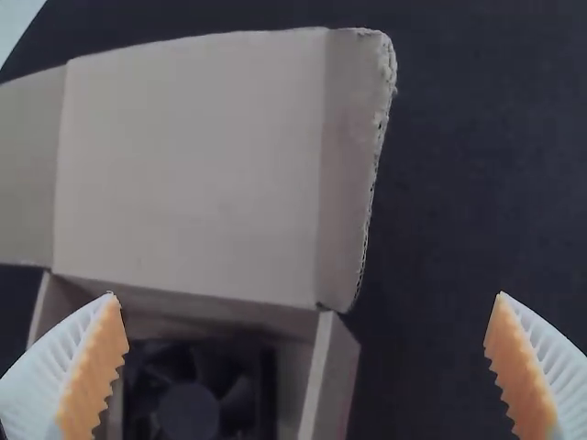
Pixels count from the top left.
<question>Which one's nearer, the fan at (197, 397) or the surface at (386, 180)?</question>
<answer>The fan at (197, 397), I think.</answer>
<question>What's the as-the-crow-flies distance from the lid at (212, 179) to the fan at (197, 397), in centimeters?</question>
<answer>Around 12 centimeters, point to point.</answer>
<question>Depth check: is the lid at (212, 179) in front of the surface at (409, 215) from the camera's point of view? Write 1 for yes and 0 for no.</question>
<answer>1</answer>
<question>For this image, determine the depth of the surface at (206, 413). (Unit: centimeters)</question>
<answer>Somewhere near 26 centimeters.</answer>
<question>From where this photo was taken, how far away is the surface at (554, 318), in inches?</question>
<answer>11 inches from the camera.</answer>
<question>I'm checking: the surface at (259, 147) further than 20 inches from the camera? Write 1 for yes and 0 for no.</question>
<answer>0</answer>
